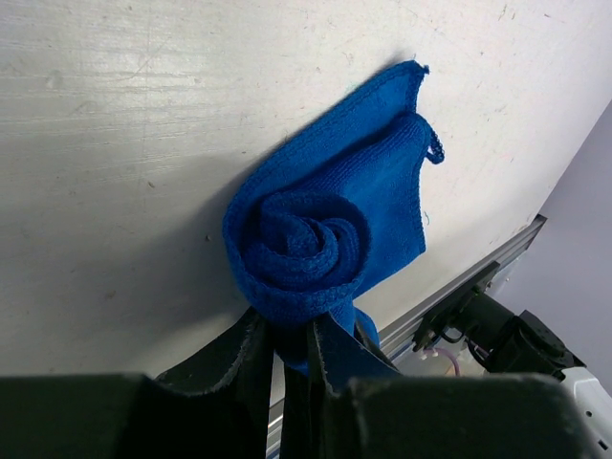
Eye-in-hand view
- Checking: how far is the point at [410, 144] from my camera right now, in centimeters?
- Approximately 17.1 cm.
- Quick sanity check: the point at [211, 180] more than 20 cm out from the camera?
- No.
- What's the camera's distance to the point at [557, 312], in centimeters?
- Maybe 70.8 cm.
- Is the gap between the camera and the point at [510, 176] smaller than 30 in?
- Yes.
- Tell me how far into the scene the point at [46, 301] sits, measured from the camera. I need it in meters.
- Approximately 0.105 m.
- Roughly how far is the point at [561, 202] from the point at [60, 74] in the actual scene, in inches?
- ~29.7 in
